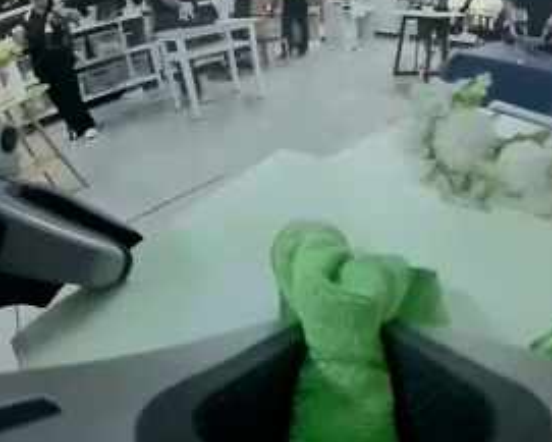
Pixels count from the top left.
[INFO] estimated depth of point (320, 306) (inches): 3.9
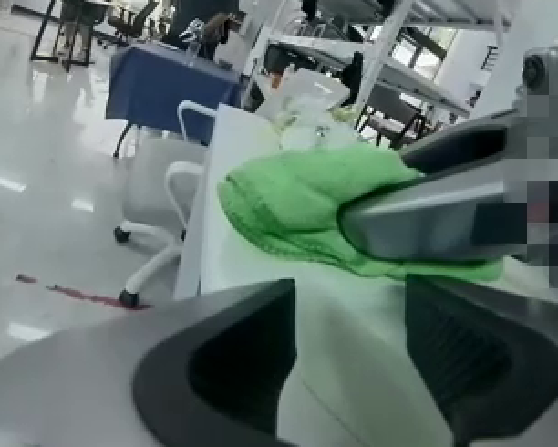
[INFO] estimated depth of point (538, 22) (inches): 18.1
